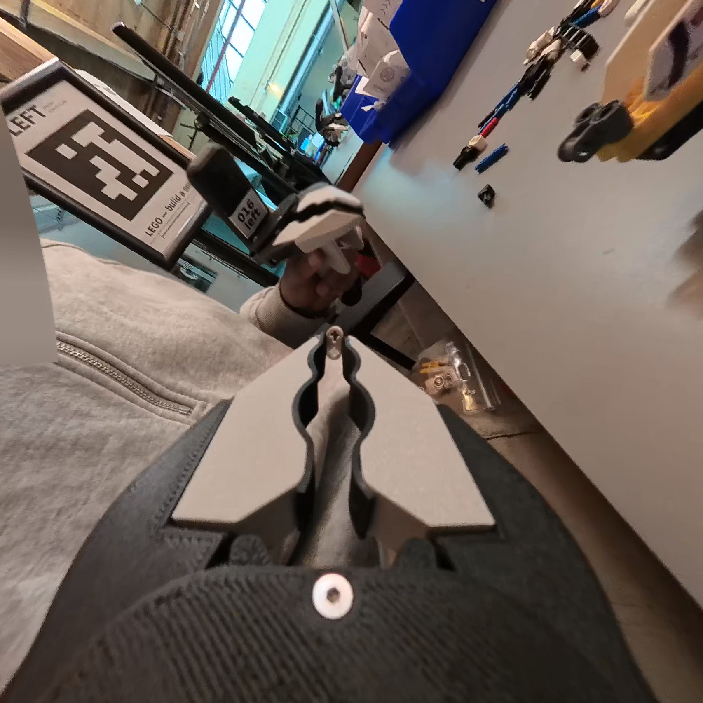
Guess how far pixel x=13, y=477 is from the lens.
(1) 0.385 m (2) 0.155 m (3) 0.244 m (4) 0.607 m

(2) 0.155 m

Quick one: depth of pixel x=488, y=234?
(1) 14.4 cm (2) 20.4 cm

(2) 20.4 cm

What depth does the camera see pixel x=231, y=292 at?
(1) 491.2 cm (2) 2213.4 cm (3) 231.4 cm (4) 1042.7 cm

(1) 491.2 cm

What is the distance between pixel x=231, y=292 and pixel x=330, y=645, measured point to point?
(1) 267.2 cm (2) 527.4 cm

(2) 527.4 cm

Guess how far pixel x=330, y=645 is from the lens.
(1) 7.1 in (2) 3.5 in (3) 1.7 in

(3) 1.7 in

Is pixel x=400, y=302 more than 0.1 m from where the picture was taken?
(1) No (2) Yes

(2) Yes

